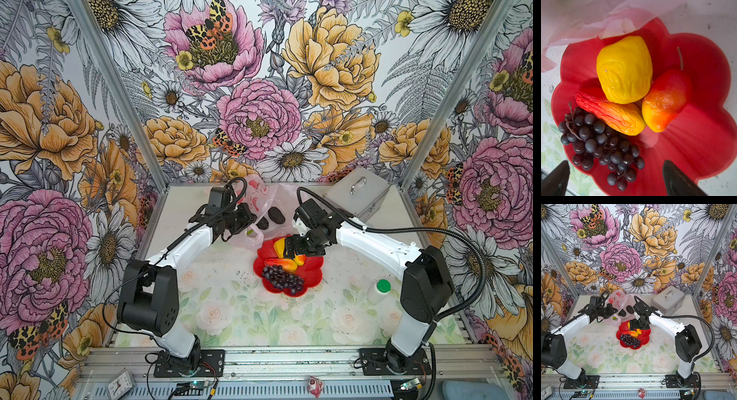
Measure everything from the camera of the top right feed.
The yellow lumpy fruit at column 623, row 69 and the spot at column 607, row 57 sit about 2.3 centimetres from each other.
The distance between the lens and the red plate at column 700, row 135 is 15.7 centimetres.
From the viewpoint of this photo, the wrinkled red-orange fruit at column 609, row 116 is 15.5 centimetres away.
